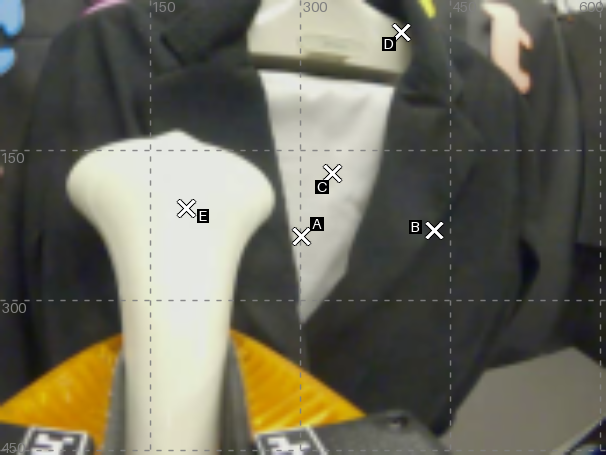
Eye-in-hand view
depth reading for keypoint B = 22.9 centimetres
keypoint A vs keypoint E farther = Keypoint A
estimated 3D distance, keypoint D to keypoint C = 14.6 centimetres
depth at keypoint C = 22.2 centimetres
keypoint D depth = 24.1 centimetres
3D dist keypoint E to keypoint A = 10.2 centimetres
